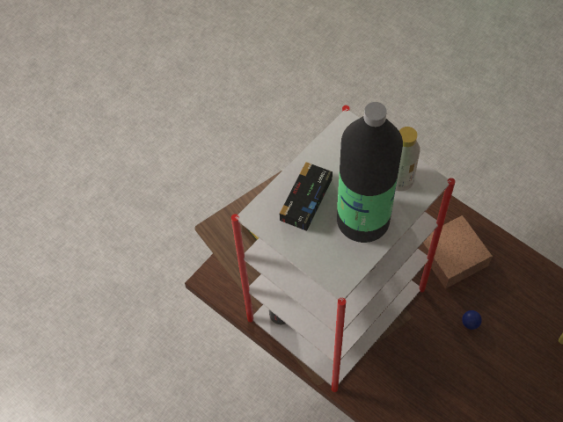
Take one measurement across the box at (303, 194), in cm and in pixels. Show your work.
Real size ~ 5.1 cm
Endpoints: (292, 189), (320, 203)
Size in the image = sqrt((320 - 292)**2 + (203 - 189)**2) = 31 px
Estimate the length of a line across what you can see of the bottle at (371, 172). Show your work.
Real size ~ 8.3 cm
Endpoints: (340, 169), (397, 175)
Size in the image = sqrt((397 - 340)**2 + (175 - 169)**2) = 57 px
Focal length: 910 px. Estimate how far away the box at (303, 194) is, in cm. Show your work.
Depth = focal length * real size / size in the image = 910 * 5.1 / 31 = 149.7 cm
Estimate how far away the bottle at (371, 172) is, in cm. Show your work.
Depth = focal length * real size / size in the image = 910 * 8.3 / 57 = 132.5 cm
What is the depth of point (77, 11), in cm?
311.5
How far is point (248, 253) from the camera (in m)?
1.637
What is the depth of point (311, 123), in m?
2.871
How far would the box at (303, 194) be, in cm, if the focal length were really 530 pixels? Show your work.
Depth = focal length * real size / size in the image = 530 * 5.1 / 31 = 87.2 cm
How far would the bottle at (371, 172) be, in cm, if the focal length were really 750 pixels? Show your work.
Depth = focal length * real size / size in the image = 750 * 8.3 / 57 = 109.2 cm
